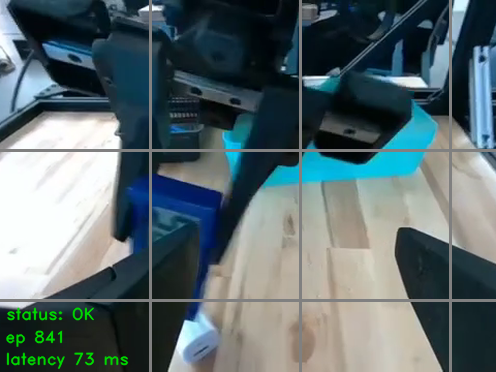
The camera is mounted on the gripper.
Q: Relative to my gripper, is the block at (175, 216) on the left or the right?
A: Left.
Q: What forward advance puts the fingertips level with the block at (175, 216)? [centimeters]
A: 2.3 centimetres.
